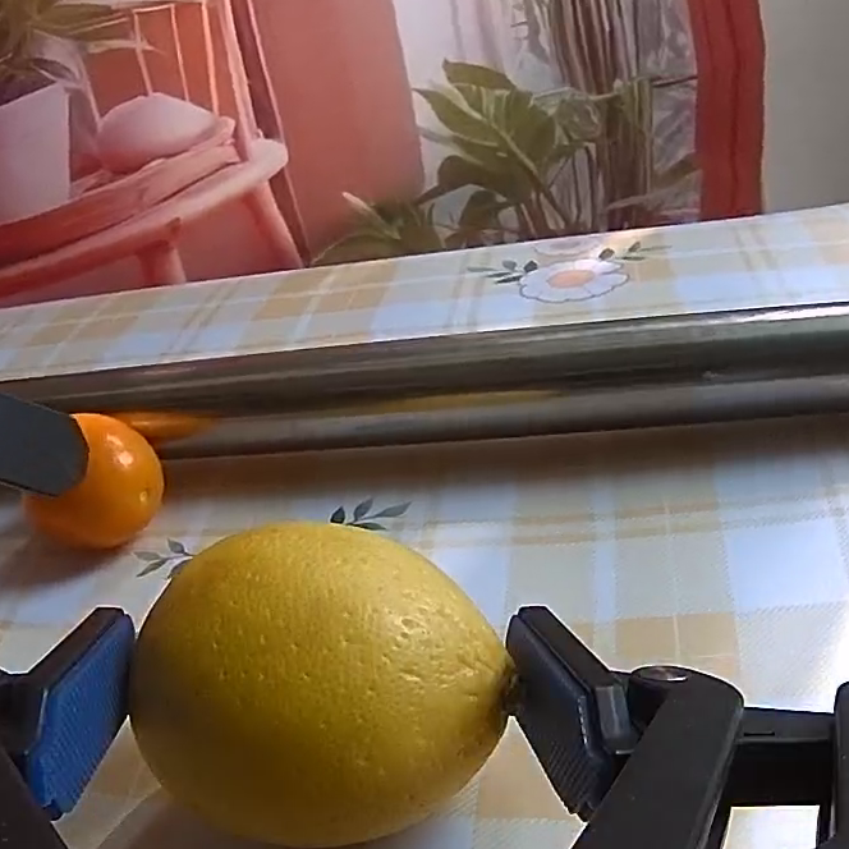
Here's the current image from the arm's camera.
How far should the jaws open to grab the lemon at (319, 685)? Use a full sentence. The real-world width of the lemon at (319, 685) is close to 53 millimeters.
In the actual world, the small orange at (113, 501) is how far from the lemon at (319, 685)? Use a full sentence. The direct distance between the small orange at (113, 501) and the lemon at (319, 685) works out to 131 millimeters.
